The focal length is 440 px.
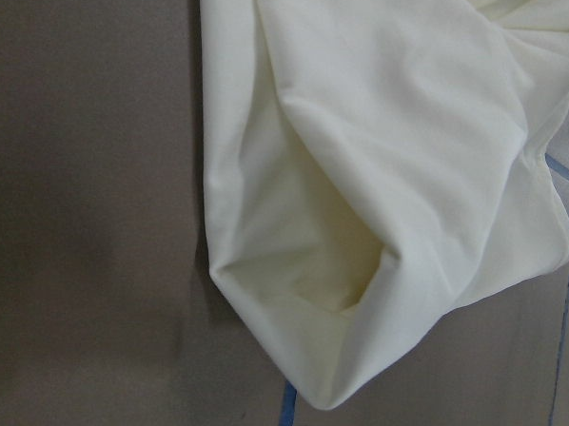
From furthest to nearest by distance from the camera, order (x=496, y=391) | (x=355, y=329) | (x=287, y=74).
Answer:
1. (x=496, y=391)
2. (x=287, y=74)
3. (x=355, y=329)

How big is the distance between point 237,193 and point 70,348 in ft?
0.281

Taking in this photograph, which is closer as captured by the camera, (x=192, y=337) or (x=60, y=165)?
(x=60, y=165)

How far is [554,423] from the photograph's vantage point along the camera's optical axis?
47.8 centimetres

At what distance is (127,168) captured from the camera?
161 mm

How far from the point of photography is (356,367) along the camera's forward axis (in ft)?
0.552

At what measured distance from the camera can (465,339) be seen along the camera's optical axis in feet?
1.091

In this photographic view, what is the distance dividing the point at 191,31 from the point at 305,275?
0.117 metres

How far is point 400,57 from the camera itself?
219 mm

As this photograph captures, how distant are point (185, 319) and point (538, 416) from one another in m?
0.433

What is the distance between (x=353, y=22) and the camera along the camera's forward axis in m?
0.215

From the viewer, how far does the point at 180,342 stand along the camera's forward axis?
179 mm

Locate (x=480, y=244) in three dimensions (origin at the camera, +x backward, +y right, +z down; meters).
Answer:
(-0.202, 0.089, 0.014)

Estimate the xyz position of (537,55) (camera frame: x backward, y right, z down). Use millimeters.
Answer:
(-260, 147, -92)

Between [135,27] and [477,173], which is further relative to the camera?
[477,173]

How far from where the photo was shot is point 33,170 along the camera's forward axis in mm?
142

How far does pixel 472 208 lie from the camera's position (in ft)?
0.669

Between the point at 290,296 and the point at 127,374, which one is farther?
the point at 290,296

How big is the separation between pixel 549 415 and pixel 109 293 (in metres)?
0.501

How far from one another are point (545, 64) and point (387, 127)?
12.5cm

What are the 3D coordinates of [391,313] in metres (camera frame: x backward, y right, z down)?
(-0.167, 0.040, 0.038)

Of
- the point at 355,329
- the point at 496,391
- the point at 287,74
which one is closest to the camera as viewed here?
the point at 355,329
